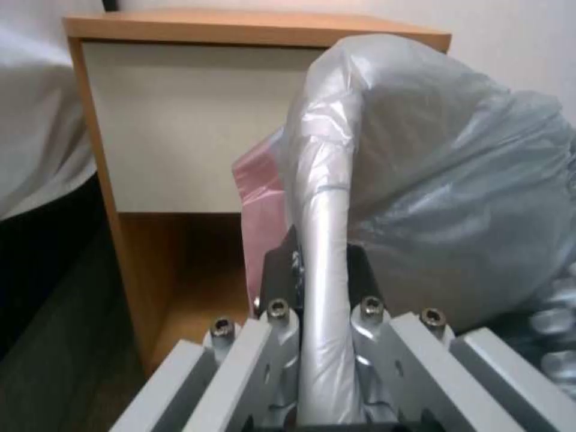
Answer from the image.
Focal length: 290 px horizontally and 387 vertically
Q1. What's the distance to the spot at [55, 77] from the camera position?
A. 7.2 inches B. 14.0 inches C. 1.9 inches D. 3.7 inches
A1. B. 14.0 inches

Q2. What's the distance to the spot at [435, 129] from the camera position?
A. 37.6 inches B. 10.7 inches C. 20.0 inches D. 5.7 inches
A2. D. 5.7 inches

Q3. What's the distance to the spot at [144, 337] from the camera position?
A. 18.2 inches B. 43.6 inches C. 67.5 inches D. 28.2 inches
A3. A. 18.2 inches

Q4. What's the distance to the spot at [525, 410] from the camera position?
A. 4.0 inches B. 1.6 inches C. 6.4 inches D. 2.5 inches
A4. D. 2.5 inches

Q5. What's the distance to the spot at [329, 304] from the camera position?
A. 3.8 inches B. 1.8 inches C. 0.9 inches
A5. A. 3.8 inches

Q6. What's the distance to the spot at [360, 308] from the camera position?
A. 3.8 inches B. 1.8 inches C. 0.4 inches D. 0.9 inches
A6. A. 3.8 inches

